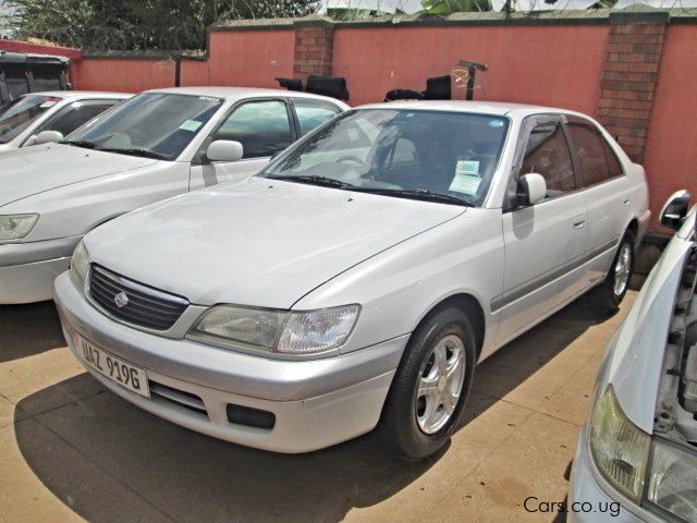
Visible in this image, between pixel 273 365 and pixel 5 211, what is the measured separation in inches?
92.5

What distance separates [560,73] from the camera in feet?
20.9

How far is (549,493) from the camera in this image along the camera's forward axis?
2621 millimetres

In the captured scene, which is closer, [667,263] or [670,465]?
[670,465]

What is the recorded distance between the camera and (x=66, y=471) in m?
2.62

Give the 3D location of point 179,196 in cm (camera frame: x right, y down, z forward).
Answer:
(-98, -38, 353)

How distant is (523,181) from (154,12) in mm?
18076

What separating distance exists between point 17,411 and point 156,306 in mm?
1223

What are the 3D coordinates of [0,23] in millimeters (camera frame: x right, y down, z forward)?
(-11937, -8164, 20891)

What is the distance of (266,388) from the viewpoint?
2145 millimetres

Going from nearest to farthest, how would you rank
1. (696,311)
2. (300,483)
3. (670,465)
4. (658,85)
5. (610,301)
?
(670,465) → (696,311) → (300,483) → (610,301) → (658,85)

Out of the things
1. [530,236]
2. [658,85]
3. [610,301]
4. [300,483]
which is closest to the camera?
[300,483]

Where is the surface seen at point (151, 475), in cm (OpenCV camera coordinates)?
(-85, 92, 262)

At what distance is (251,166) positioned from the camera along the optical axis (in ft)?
16.3

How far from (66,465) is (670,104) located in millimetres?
5943

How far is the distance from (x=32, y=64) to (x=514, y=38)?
7128 millimetres

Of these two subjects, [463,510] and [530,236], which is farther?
[530,236]

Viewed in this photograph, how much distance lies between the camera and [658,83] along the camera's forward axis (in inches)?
233

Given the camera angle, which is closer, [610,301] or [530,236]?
[530,236]

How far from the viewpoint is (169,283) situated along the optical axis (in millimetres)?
2426

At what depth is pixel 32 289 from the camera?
12.0ft

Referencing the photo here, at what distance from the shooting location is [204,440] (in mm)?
2910

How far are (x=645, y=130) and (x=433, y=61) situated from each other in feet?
8.14
